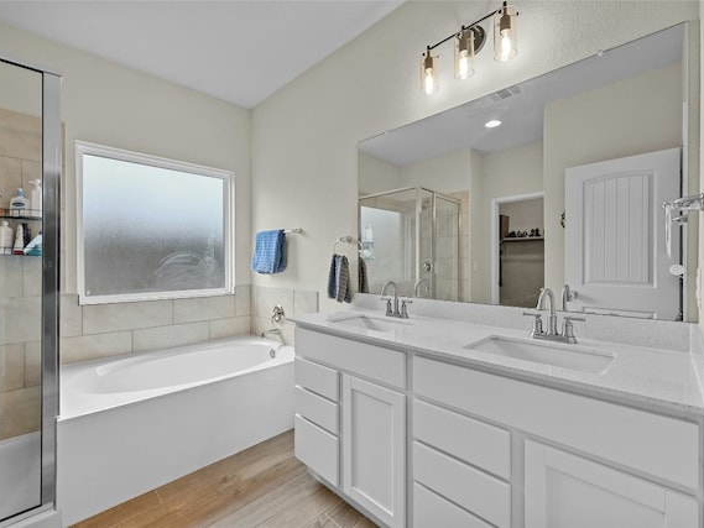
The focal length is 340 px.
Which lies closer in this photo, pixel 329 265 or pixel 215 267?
pixel 329 265

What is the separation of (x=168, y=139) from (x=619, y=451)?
10.8ft

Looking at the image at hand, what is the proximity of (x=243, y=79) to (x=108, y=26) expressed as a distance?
0.91 m

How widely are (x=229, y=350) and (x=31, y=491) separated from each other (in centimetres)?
148

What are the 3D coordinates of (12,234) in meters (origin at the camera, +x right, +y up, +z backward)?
(-1.64, 0.14, -1.64)

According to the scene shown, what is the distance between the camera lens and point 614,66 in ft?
4.41

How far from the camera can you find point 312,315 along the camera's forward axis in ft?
6.68

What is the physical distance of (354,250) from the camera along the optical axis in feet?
7.72

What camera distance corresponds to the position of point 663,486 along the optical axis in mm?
834

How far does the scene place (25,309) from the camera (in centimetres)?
161

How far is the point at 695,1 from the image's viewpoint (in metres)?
1.19

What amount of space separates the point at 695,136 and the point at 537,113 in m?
0.56

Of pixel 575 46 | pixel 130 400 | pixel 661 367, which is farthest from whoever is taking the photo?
pixel 130 400

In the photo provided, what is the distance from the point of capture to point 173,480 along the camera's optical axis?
6.29 feet

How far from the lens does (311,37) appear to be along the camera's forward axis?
2.31m

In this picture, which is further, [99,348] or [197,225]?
[197,225]

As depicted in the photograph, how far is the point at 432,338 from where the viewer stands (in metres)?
1.44

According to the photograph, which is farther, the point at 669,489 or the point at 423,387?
the point at 423,387

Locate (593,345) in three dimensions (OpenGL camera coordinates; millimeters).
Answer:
(901, -305, -1309)

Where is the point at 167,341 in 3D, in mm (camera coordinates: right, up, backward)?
(-1519, -641, -2807)

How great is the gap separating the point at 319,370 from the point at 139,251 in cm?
193

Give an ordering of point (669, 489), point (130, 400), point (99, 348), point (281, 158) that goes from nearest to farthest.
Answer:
1. point (669, 489)
2. point (130, 400)
3. point (99, 348)
4. point (281, 158)

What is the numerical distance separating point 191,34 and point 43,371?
215 cm
